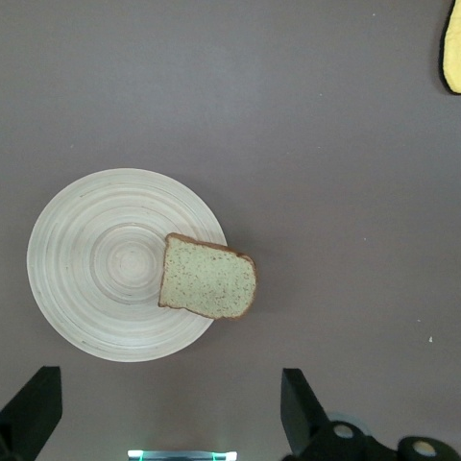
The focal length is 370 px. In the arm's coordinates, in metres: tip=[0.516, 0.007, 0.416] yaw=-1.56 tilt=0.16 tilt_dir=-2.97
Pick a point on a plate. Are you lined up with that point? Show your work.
Plate: at (93, 274)
Where the gripper would land: (182, 211)
Error right in the picture ≈ -0.142 m
Error up in the picture ≈ -0.097 m
Picture right, in the arm's axes = (cos(yaw), sin(yaw)) = (cos(-1.56), sin(-1.56)) = (0.011, -1.000)
Picture up, in the arm's axes = (-sin(yaw), cos(yaw)) = (1.000, 0.011)
Move = error right · picture right + error up · picture up = -0.142 · (0.011, -1.000) + (-0.097) · (1.000, 0.011) = (-0.099, 0.141) m
Goal = tip + move = (0.516, 0.007) + (-0.099, 0.141) = (0.417, 0.148) m
Length of the move = √((-0.099)² + 0.141²) = 0.172 m
Lined up (within 0.02 m)? 0.172 ≥ 0.02, so no
